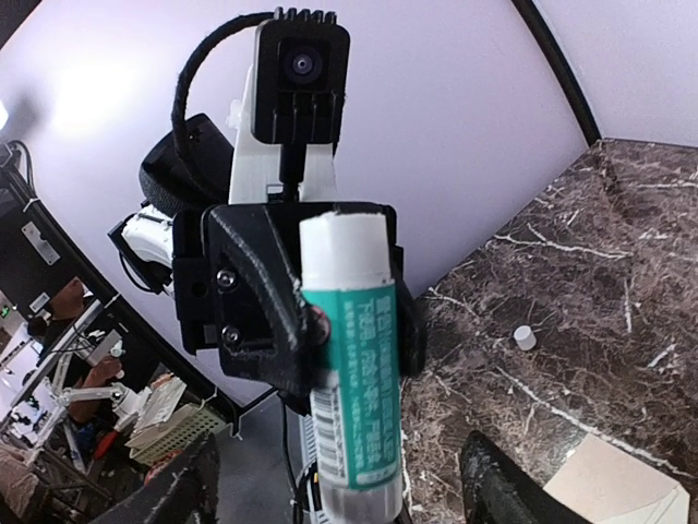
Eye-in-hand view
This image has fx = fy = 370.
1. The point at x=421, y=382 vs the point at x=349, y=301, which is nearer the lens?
The point at x=349, y=301.
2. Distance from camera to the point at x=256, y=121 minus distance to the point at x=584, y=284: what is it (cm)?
-29.5cm.
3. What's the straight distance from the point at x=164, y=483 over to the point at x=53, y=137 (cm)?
72.7cm.
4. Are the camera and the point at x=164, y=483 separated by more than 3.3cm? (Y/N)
Y.
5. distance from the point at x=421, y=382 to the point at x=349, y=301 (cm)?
46.9cm.
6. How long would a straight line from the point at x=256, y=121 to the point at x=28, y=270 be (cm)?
81.0cm.
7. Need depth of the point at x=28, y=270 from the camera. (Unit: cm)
62.1cm.
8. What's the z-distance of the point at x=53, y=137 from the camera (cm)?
52.5cm.
